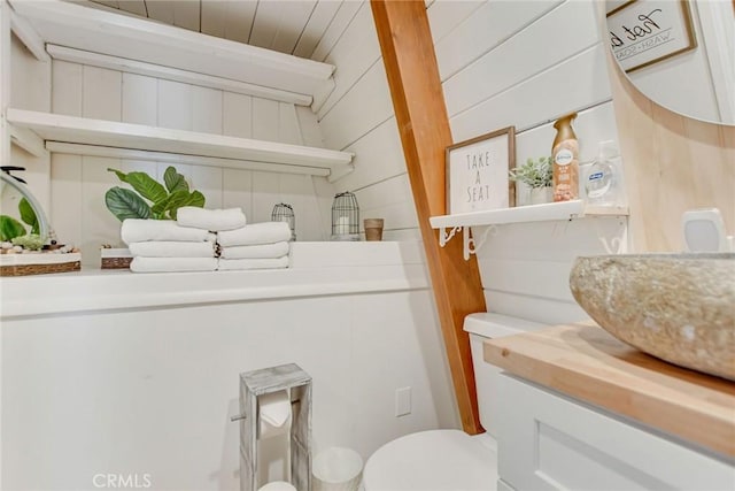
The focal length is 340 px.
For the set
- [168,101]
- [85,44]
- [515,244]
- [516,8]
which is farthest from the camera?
[168,101]

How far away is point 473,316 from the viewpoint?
117cm

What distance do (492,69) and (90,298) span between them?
1290 millimetres

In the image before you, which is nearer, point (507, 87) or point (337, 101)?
point (507, 87)

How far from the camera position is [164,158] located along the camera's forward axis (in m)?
1.60

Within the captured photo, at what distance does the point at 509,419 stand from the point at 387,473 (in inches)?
23.3

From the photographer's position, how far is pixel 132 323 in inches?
38.4

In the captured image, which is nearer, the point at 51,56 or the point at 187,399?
the point at 187,399

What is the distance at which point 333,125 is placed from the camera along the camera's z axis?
5.88 ft

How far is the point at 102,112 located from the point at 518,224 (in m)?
1.75

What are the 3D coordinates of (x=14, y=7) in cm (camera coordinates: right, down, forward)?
(-113, -76, 110)

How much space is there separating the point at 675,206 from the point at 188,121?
6.02 feet

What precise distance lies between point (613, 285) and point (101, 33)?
1.75m

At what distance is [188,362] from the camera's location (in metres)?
1.03

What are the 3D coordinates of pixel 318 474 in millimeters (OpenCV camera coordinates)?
(-158, 738, 1108)

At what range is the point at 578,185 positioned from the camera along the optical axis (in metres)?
0.81

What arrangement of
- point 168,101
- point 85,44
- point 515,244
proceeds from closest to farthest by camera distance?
point 515,244, point 85,44, point 168,101

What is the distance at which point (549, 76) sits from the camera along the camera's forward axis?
858 mm

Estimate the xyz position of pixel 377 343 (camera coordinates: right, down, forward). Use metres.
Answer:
(0.04, 0.37, 1.31)

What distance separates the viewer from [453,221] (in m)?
1.03

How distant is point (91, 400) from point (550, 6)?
155 cm

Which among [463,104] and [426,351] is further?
[426,351]

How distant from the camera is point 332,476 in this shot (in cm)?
113
